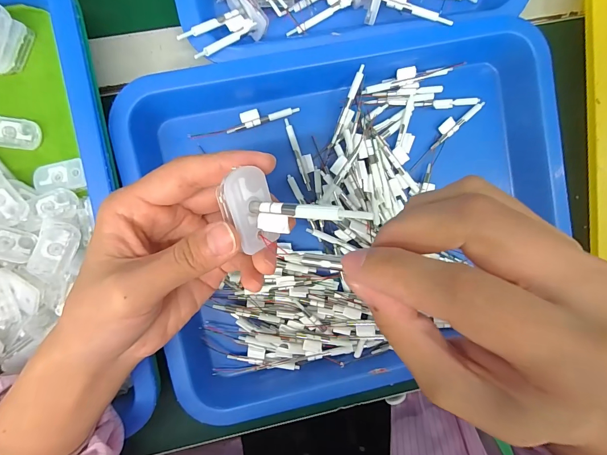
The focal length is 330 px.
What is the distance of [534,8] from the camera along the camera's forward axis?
28.4cm

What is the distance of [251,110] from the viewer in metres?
0.264

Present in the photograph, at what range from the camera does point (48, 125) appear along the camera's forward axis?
243 mm

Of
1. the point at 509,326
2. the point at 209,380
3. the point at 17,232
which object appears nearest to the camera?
the point at 509,326

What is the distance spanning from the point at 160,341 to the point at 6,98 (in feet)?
0.686

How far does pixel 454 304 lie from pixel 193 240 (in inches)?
4.10

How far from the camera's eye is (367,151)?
10.46 inches

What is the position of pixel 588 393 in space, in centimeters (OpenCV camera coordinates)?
(7.4, 4.3, 8.7)

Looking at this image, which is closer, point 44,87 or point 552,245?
point 552,245

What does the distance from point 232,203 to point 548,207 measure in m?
0.265

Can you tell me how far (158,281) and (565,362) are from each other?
0.140 metres

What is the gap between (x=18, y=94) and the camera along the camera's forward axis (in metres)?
0.236

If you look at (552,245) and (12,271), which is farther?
(12,271)

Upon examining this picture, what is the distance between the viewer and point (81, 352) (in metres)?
0.151

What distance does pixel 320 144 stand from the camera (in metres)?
0.272

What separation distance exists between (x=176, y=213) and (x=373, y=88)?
0.188 metres

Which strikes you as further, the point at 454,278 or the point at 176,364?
the point at 176,364

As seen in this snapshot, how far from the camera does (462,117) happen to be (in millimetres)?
280

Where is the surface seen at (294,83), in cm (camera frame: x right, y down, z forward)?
(-0.7, -11.3, 26.1)

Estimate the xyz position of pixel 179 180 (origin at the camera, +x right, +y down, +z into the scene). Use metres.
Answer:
(-0.056, -0.022, 0.151)

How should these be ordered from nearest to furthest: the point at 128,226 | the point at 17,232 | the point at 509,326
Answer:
1. the point at 509,326
2. the point at 128,226
3. the point at 17,232

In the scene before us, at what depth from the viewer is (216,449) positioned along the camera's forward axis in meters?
0.290

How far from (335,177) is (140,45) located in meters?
0.180
